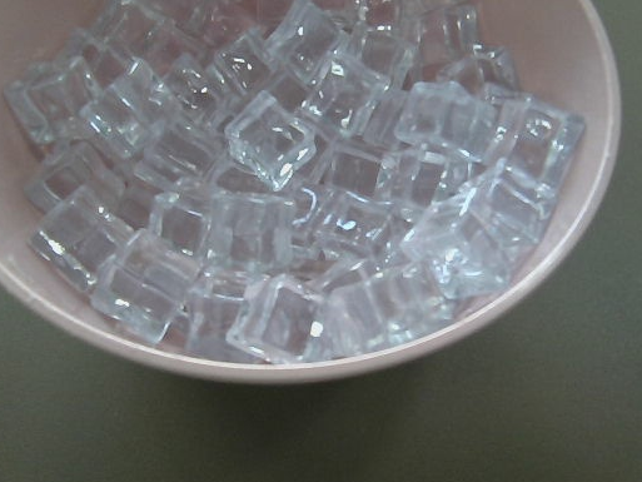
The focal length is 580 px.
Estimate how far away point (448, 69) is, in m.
0.228
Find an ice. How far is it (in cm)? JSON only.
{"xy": [78, 233], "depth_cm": 18.5}
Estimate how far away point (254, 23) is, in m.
0.243
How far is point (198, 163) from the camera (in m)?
0.214
